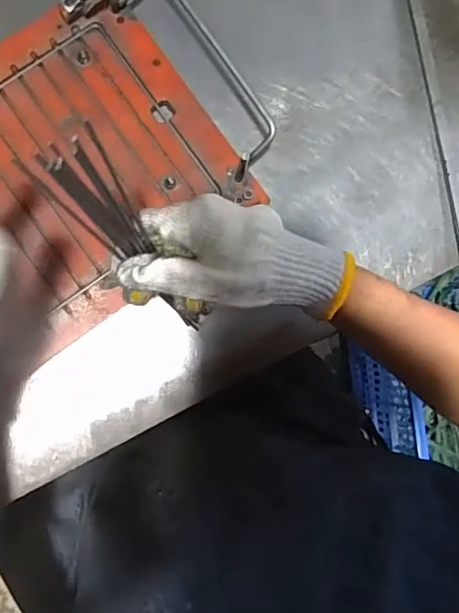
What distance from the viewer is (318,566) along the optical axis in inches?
9.46

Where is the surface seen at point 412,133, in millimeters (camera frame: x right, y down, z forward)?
(160, -152, 467)

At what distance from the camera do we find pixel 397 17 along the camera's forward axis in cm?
47.1

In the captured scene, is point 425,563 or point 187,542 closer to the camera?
point 425,563

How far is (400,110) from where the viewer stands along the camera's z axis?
1.536 ft

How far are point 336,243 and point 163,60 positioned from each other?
215 millimetres

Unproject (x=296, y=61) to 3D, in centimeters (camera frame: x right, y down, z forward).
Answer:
(5.9, -21.9, 46.9)

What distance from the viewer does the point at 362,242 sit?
461 mm

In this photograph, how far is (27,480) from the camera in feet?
1.368

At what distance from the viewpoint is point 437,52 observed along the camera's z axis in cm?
47.3

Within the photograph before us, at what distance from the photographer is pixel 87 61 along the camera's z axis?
429 mm

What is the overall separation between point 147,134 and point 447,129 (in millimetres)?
263

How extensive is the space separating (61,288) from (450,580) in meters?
0.330

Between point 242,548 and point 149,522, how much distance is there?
89 mm

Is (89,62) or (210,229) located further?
(89,62)

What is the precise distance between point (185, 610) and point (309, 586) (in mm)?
62

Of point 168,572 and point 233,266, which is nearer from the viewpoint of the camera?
point 168,572

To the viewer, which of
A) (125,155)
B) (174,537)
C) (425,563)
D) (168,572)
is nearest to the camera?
(425,563)

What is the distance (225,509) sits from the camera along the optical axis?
305 millimetres

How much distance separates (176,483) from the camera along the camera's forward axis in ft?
1.213

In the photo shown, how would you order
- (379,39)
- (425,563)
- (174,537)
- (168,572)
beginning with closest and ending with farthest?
(425,563) → (168,572) → (174,537) → (379,39)

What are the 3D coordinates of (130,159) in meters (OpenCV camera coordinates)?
(-0.083, -0.123, 0.428)

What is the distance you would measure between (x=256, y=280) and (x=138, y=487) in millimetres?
199
